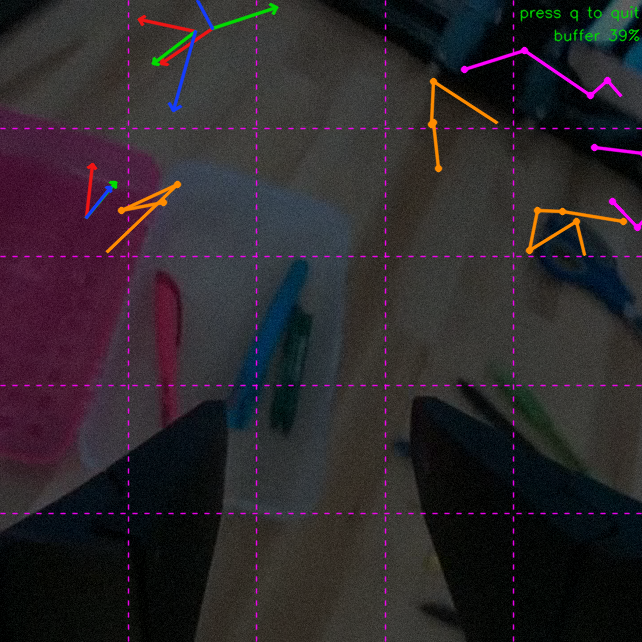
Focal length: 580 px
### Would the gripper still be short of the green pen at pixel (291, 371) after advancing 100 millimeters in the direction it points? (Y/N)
Y

